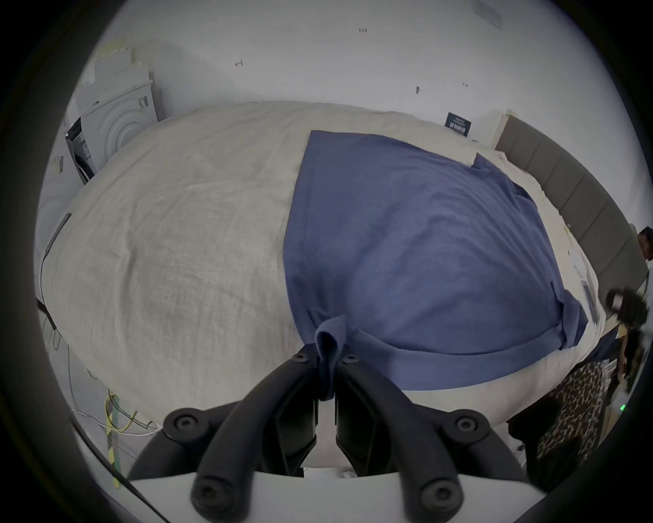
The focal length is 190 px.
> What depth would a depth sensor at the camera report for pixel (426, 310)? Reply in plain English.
It's roughly 16.2 centimetres from the lens.
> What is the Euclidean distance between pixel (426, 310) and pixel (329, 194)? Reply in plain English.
About 18.1 centimetres, straight-line.
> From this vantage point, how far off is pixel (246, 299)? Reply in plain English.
The camera is 15.4 centimetres from pixel (246, 299).
